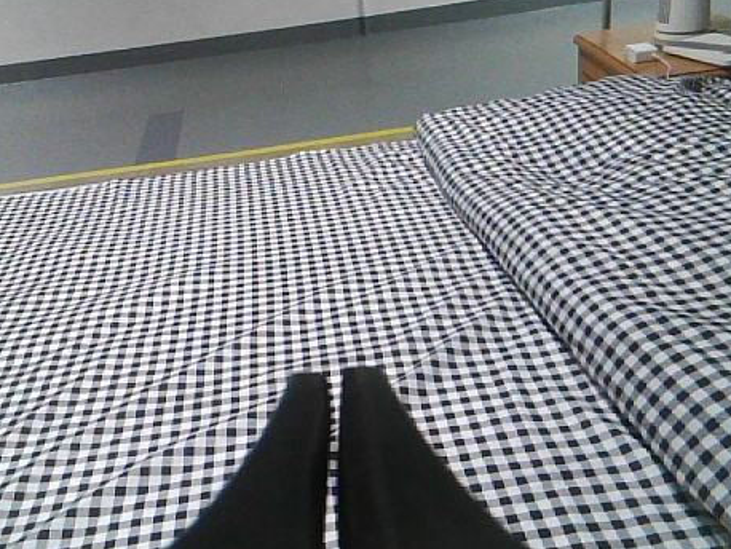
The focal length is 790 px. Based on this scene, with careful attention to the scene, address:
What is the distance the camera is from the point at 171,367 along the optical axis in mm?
935

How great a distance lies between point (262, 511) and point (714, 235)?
0.937 meters

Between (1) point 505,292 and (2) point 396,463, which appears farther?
(1) point 505,292

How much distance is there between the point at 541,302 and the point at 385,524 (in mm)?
881

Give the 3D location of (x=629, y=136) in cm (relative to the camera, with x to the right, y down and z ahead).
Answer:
(40.8, -21.5, 123.7)

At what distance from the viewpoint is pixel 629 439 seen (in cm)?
76.0

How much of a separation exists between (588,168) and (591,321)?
425mm

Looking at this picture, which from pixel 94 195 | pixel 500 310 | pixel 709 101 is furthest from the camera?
pixel 94 195

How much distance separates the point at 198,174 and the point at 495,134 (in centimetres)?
56.8

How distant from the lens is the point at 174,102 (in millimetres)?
3845

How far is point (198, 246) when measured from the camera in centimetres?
121.8

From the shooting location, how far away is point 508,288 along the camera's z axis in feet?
3.326

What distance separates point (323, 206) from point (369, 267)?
24.2 centimetres

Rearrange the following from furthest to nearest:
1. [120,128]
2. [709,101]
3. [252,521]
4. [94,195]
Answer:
1. [120,128]
2. [94,195]
3. [709,101]
4. [252,521]

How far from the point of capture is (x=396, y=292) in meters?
1.038

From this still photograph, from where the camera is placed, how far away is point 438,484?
87 mm

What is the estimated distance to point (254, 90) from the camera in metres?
3.906

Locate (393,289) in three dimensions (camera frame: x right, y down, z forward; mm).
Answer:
(37, 20, 1043)

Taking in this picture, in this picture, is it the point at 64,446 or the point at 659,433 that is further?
the point at 64,446

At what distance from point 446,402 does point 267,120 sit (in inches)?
110.18

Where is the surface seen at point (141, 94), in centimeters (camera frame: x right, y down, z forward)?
(-116.5, -93.3, 403.4)

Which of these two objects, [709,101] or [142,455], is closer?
[142,455]

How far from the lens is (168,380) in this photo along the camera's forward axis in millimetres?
912
